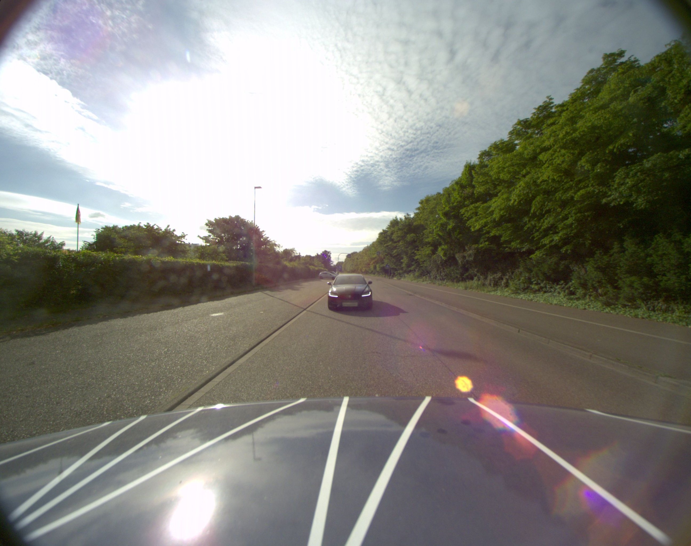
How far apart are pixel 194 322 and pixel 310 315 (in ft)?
12.8

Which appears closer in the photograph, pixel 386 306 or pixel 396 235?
pixel 386 306

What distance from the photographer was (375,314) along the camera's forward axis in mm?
9131

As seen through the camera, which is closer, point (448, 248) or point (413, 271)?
point (448, 248)

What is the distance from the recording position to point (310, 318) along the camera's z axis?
8898 millimetres

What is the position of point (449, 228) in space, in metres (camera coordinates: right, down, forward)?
(9.57, -4.35, 22.58)

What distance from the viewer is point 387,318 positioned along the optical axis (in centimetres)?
830

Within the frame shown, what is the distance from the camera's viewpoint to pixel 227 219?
1363 inches

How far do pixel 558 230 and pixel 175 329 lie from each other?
15.0 metres

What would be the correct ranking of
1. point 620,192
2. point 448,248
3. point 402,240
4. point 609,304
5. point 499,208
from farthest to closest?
point 402,240, point 448,248, point 499,208, point 609,304, point 620,192

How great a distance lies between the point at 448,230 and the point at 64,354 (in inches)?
954

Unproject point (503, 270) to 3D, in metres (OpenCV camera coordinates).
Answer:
(11.07, -0.36, 17.14)

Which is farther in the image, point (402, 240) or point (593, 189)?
point (402, 240)

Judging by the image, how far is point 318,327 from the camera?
7.43 meters

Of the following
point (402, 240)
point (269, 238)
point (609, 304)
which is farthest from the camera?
point (402, 240)

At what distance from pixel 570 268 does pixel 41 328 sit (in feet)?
64.4

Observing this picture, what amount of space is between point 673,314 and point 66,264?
1922cm

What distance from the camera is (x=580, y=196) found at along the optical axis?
32.9 ft

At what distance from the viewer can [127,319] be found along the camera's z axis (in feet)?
25.2

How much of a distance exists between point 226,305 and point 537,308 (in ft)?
45.3

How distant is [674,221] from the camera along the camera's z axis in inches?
332

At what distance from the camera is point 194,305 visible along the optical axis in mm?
11094

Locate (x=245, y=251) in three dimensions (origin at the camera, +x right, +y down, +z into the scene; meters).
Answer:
(-13.92, -3.30, 33.26)
